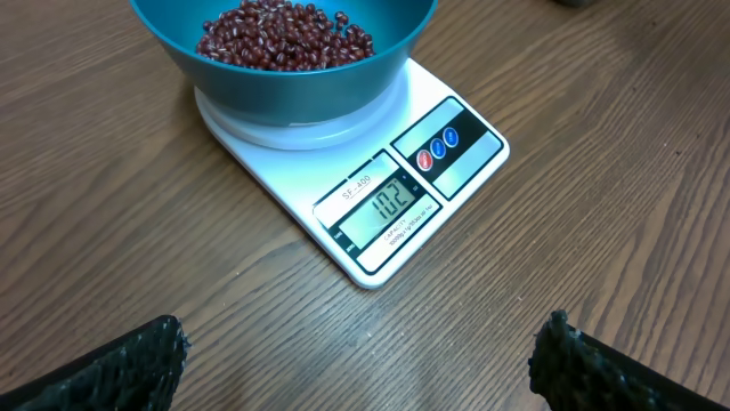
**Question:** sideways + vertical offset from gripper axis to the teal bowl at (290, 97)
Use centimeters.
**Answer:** left by 3.7 centimeters; up by 4.0 centimeters

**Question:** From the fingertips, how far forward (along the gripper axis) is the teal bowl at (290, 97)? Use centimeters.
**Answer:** 11.7 centimeters

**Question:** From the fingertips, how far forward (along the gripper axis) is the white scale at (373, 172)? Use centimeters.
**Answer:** 15.5 centimeters

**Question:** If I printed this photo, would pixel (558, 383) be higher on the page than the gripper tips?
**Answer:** no

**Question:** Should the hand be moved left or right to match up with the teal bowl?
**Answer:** left

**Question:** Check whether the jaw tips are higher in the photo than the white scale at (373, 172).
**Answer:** no

